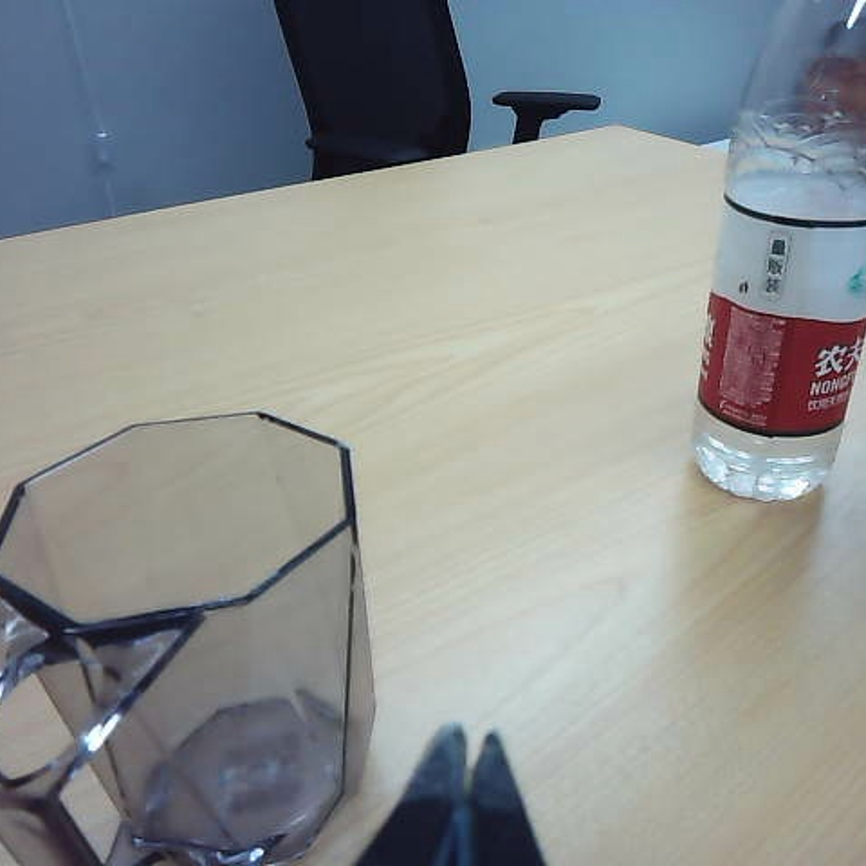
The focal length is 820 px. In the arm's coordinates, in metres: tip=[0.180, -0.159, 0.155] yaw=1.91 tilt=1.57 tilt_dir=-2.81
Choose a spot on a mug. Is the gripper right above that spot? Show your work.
Mug: pixel (175, 634)
Going straight down, the gripper lands: below the picture
Offset right in the picture: about -0.064 m
Offset up in the picture: about 0.056 m
Picture right, in the arm's axes = (cos(yaw), sin(yaw)) = (cos(1.91), sin(1.91)) = (-0.333, 0.943)
Picture up, in the arm's axes = (-sin(yaw), cos(yaw)) = (-0.943, -0.333)
Move = offset right * picture right + offset up * picture up = -0.064 * (-0.333, 0.943) + 0.056 * (-0.943, -0.333) = (-0.031, -0.079) m
Target = tip + move = (0.180, -0.159) + (-0.031, -0.079) = (0.149, -0.238) m
Length of the move = sqrt((-0.031)^2 + (-0.079)^2) = 0.085 m
Lined up (within 0.02 m)? 0.085 >= 0.02, so no
